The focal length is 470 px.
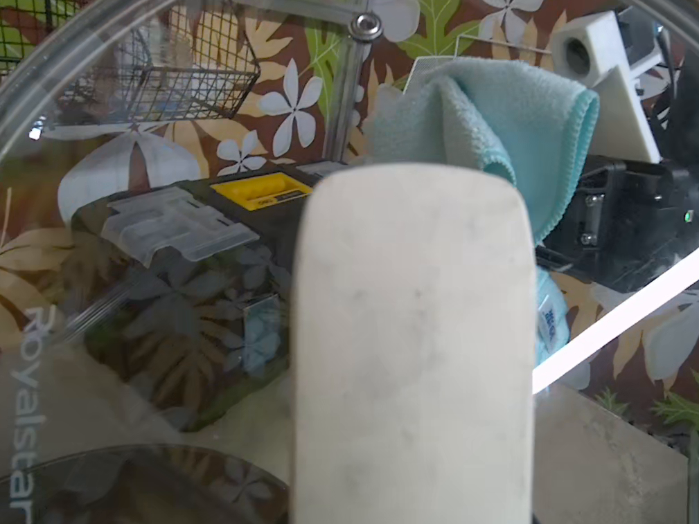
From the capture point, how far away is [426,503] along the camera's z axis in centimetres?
7.1

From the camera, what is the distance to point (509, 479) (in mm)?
71

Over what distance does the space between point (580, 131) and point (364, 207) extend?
159 millimetres

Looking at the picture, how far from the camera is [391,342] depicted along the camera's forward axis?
0.242 feet

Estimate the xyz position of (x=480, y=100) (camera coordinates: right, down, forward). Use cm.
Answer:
(6.4, -7.2, 21.6)

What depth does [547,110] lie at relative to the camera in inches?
7.65

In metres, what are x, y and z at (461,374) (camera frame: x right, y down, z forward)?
(0.018, 0.017, 0.072)

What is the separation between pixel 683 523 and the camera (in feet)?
1.624

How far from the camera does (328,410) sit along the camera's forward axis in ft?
0.242

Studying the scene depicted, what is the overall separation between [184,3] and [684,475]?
0.736 metres

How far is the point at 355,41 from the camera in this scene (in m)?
0.788

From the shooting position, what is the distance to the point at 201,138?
0.669 metres

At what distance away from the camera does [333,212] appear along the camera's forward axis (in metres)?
0.077

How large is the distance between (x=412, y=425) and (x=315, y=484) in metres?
0.017

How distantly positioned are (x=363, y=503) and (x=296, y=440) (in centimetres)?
1.4

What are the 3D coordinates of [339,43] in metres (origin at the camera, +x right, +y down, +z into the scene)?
(-0.010, -0.345, 0.806)

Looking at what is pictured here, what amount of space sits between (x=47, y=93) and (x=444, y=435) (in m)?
0.160
